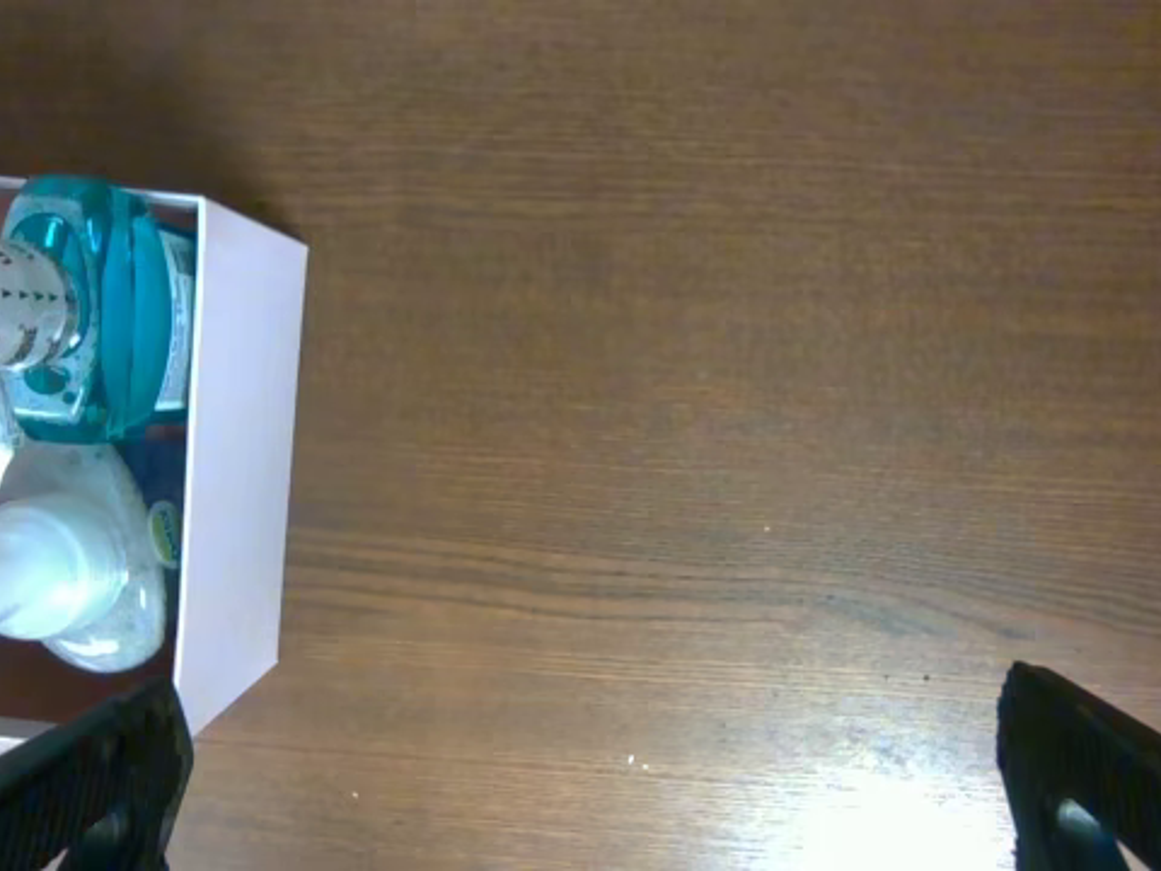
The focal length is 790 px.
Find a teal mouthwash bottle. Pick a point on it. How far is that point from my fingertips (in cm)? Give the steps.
Where the fingertips would meet: pixel (562, 721), depth ≈ 9.5 cm
Teal mouthwash bottle: pixel (56, 303), depth ≈ 20.5 cm
Ahead = object depth - fingertip depth = 20.5 - 9.5 = 11.0 cm
Right of the fingertips ≈ -13.3 cm
Down from the fingertips ≈ -6.9 cm
Distance = √(ahead² + right² + down²) = √(11.0² + (-13.3)² + (-6.9)²) = 18.6 cm
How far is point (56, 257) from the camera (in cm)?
21.3
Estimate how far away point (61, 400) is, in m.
0.216
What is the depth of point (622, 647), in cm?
35.3
